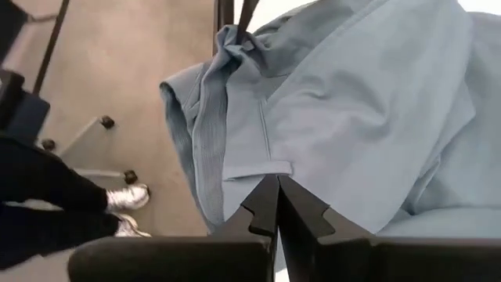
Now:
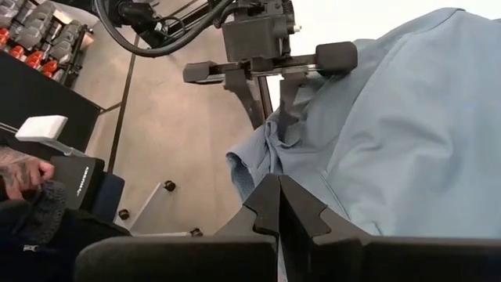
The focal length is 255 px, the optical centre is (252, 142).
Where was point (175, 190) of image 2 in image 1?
[113, 128]
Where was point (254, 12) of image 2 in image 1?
moved
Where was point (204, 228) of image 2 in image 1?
[140, 171]
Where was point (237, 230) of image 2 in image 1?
on the gripper
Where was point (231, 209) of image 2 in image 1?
[171, 156]
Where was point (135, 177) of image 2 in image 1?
[66, 106]
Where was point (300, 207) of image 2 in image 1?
on the gripper
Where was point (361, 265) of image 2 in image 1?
on the gripper
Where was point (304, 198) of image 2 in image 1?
on the gripper
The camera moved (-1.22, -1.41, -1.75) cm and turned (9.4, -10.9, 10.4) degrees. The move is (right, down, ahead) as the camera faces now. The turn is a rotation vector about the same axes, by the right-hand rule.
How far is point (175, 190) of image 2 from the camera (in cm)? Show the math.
Same point in image 1: (113, 128)
Lens distortion: small
Corrected for the turn = (113, 128) rotated by (-9.4, 10.9, -10.4) degrees = (173, 189)
Parallax in x = 173 - 175 = -2 px, too small to triangulate
Depth ≈ 156.4 cm
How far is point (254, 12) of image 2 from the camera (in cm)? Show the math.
Same point in image 1: it moved, so can't triangulate
Depth ≈ 21.7 cm
